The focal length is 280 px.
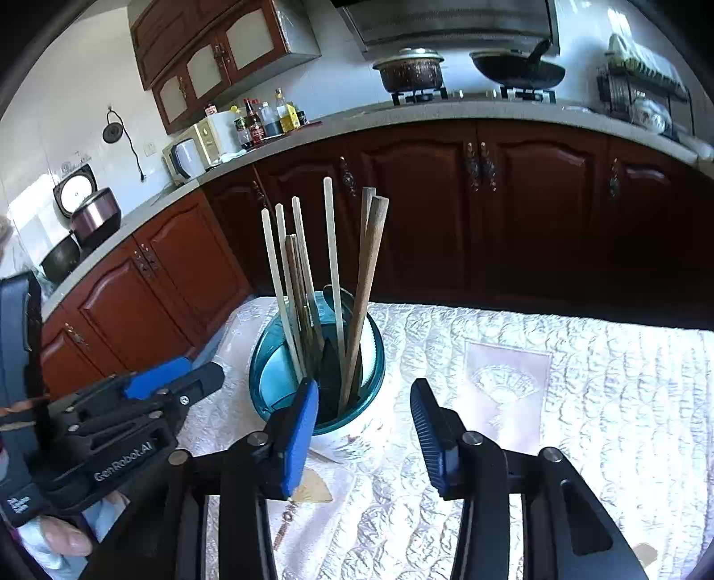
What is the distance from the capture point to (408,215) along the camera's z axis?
89.5cm

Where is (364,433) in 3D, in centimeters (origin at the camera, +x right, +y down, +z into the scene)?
(0.4, 9.6, 21.4)

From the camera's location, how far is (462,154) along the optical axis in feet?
2.198

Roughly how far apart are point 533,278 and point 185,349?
1.516 meters

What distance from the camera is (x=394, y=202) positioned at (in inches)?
34.49

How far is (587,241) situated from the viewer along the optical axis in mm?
671

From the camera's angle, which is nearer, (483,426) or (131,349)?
(483,426)

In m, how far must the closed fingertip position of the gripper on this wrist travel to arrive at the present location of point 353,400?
0.084

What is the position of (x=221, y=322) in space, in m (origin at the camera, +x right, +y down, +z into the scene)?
(-0.720, 0.032, 1.315)

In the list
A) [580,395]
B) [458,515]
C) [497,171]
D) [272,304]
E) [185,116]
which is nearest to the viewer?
[458,515]

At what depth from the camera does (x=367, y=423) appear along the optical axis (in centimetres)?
20.8

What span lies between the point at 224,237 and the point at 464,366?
1.334m

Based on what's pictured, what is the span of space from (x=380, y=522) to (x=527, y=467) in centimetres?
21.3

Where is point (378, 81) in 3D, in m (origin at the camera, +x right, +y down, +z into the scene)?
(0.093, -1.174, 1.002)

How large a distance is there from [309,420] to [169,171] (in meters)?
2.019

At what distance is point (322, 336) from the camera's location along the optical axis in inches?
10.05

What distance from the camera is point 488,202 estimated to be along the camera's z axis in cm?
74.7

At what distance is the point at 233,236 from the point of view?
122.6 cm

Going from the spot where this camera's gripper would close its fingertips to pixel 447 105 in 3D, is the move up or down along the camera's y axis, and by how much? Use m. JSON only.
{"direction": "up", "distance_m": 0.612}

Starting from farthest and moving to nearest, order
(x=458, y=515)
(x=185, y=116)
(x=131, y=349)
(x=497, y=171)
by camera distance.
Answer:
(x=185, y=116) > (x=131, y=349) > (x=497, y=171) > (x=458, y=515)

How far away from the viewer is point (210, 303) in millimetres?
1241

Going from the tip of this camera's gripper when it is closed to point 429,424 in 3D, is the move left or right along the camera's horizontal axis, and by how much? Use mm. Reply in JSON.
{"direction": "right", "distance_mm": 23}

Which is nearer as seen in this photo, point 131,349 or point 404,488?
point 404,488

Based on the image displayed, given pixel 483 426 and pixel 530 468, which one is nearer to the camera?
pixel 530 468

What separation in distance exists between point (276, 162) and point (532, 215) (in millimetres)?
910

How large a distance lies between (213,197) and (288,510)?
1315mm

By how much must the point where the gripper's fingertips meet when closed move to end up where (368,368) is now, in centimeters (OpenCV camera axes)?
(0.6, 0.3, 7.8)
